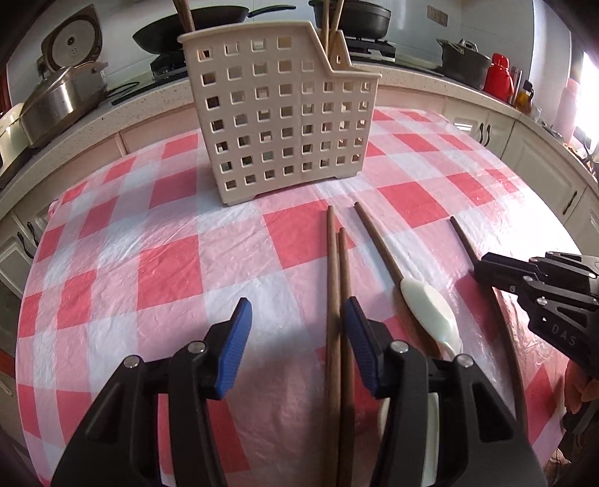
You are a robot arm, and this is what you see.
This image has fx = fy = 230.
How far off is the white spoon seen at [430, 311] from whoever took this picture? Depth: 10.9 centimeters.
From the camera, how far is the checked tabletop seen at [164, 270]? Around 15.5 centimeters.
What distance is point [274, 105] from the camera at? Around 14.1 centimeters.
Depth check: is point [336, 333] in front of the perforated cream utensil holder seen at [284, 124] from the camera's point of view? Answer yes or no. Yes
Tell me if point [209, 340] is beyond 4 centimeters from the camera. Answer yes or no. Yes
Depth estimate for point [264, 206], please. I'd say 19.6 centimeters.
